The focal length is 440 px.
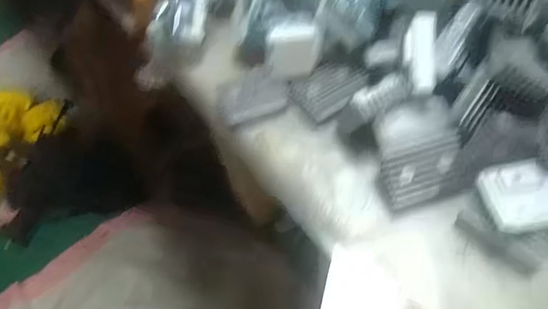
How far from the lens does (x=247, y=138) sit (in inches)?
11.52

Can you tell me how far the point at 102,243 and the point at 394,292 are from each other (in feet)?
3.068

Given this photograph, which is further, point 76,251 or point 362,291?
point 76,251

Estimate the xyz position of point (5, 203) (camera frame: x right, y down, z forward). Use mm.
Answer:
(-739, 135, 1202)

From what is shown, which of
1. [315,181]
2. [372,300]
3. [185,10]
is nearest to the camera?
[372,300]

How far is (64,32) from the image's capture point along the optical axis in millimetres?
1454

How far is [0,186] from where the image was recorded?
119.6 cm

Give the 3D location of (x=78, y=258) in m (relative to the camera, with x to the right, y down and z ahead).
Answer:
(-0.470, 0.249, 1.049)

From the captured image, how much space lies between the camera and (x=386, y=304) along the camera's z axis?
0.230 m

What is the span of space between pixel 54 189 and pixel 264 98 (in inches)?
43.94

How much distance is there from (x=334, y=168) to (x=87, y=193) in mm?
1122

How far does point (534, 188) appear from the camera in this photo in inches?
8.78

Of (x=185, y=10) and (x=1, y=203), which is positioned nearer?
(x=185, y=10)

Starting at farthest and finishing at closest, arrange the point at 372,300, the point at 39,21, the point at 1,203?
the point at 39,21 → the point at 1,203 → the point at 372,300

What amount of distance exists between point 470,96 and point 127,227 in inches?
36.09

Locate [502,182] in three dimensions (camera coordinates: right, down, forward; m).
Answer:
(0.118, 0.014, 0.226)

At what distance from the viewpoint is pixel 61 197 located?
48.19 inches

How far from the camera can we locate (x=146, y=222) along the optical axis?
41.19 inches

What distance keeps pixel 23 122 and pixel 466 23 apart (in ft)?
4.225

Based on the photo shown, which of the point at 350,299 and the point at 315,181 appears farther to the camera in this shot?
the point at 315,181

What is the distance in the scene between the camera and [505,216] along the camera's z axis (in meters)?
0.217

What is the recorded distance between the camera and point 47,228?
3.956ft

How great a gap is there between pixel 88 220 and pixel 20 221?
6.93 inches
